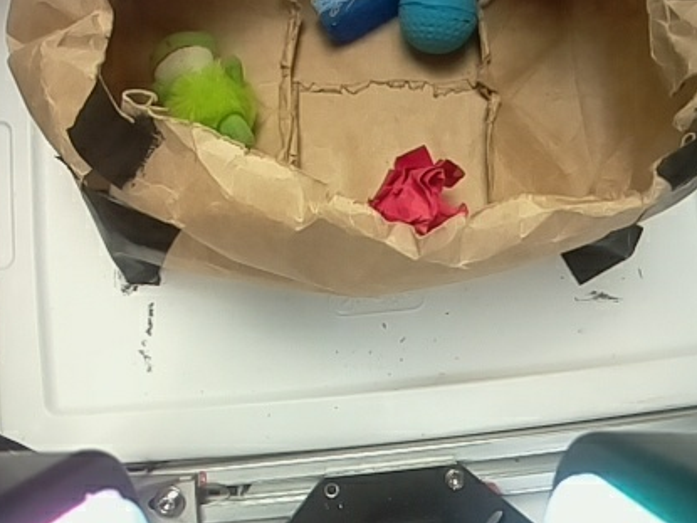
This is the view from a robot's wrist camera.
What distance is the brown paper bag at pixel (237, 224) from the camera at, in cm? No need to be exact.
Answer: Approx. 18 centimetres.
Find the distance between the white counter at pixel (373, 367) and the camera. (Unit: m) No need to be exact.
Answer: Approx. 0.28 metres.
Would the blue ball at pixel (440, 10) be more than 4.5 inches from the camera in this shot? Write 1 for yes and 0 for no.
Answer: 1
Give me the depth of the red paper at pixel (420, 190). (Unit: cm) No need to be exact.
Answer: Approx. 26 centimetres.
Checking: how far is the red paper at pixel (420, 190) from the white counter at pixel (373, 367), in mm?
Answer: Approx. 93 millimetres.
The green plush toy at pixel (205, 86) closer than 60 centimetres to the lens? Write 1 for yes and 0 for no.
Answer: 1
